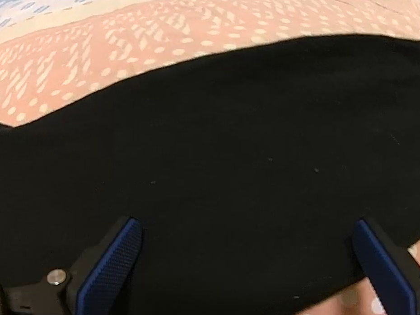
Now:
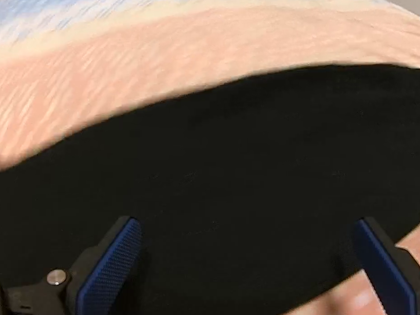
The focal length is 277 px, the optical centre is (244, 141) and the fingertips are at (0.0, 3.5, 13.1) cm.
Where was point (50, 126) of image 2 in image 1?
[68, 95]
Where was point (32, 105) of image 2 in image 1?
[49, 75]
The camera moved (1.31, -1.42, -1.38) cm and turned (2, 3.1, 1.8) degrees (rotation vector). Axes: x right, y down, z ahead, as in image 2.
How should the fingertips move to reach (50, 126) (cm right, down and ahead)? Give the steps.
Match in image 1: (68, 95)
Lens distortion: too large to triangulate
Depth ≈ 19.8 cm
Right of the camera ≈ -16.9 cm
Down from the camera ≈ -1.3 cm
Offset = (right, down, depth) − fingertips = (-16.9, -1.3, 19.8) − (0.0, 3.5, 13.1) = (-16.9, -4.8, 6.7) cm
Is that point where the fingertips would close? no
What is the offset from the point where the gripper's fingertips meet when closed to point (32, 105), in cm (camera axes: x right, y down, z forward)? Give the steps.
Match in image 1: (49, 75)
Lens distortion: too large to triangulate
Depth ≈ 21.4 cm
Right of the camera ≈ -21.1 cm
Down from the camera ≈ -3.6 cm
Offset = (right, down, depth) − fingertips = (-21.1, -3.6, 21.4) − (0.0, 3.5, 13.1) = (-21.1, -7.1, 8.3) cm
Is that point where the fingertips would close? no
